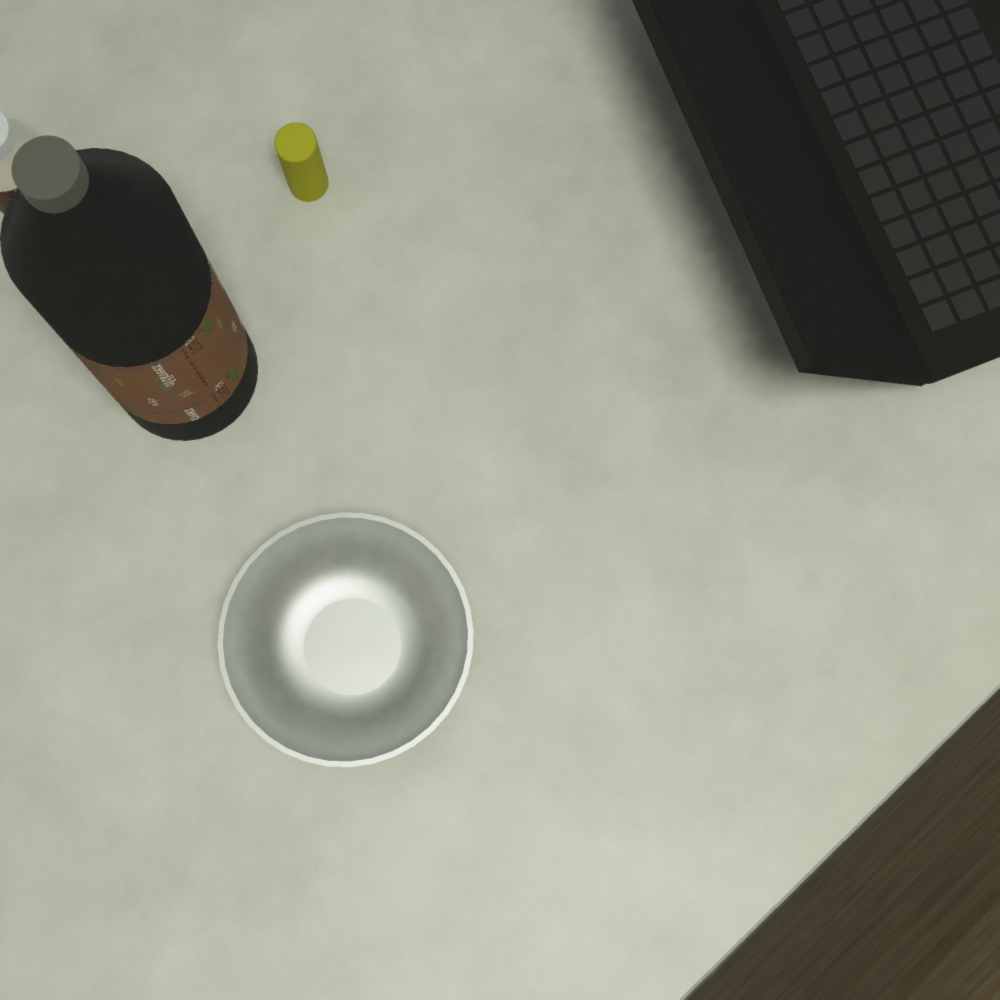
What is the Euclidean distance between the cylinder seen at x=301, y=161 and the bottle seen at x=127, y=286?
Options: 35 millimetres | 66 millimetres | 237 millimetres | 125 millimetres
237 millimetres
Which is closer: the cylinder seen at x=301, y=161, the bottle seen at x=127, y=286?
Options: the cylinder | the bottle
the bottle
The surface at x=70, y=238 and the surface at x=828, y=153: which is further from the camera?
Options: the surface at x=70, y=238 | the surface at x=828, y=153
the surface at x=828, y=153
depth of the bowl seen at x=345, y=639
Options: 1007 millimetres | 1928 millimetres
1007 millimetres
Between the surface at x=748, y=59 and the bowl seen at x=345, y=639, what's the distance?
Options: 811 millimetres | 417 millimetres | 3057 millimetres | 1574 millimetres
417 millimetres
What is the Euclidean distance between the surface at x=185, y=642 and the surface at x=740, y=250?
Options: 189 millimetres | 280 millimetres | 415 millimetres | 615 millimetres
415 millimetres
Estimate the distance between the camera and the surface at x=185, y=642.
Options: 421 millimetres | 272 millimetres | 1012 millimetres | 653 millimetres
1012 millimetres
